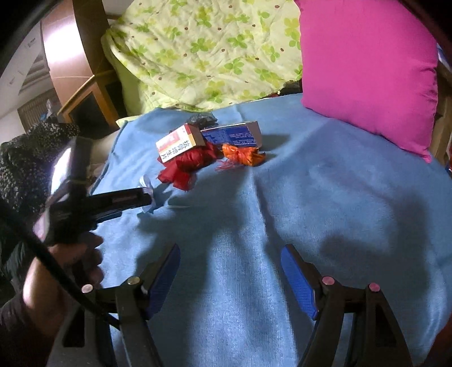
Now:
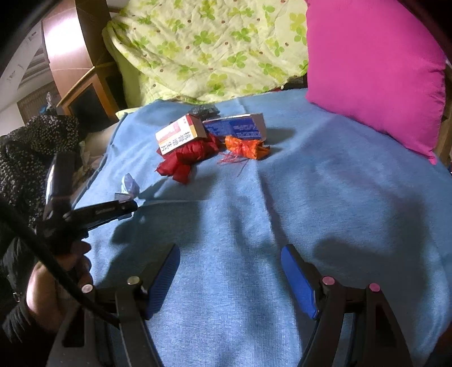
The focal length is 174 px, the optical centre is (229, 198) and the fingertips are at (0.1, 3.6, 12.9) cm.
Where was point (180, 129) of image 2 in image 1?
[179, 138]
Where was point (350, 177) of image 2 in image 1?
[342, 180]
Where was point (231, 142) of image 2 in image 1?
[228, 150]
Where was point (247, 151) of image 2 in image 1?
[242, 158]
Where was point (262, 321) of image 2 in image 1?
[258, 316]
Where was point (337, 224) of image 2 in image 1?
[330, 224]
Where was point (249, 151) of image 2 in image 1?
[245, 158]
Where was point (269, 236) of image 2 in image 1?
[264, 237]
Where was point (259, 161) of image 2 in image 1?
[254, 167]
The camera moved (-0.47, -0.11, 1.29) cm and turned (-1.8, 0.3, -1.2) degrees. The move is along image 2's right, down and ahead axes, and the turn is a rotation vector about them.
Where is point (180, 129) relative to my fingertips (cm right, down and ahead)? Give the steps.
Match in image 1: (179, 138)
Lens distortion: small
Corrected for the turn = (179, 138) rotated by (1.8, -0.3, 1.2) degrees = (179, 131)
Shift in y = 131 - 129 = 2 px, too small to triangulate
Estimated depth ~ 28.0 cm
Right of the camera ~ -8.6 cm
Down from the camera ~ -12.3 cm
From the fingertips = (right, down, depth) - fingertips = (-8.6, -12.3, 28.0) - (0.1, 3.6, 12.9) = (-8.7, -15.9, 15.1) cm
Between the fingers? no
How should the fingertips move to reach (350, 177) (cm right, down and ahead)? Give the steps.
Match in image 1: (342, 180)
Lens distortion: too large to triangulate
Estimated depth ~ 19.0 cm
Right of the camera ~ 16.2 cm
Down from the camera ~ -2.8 cm
From the fingertips = (right, down, depth) - fingertips = (16.2, -2.8, 19.0) - (0.1, 3.6, 12.9) = (16.1, -6.4, 6.1) cm
Between the fingers? no
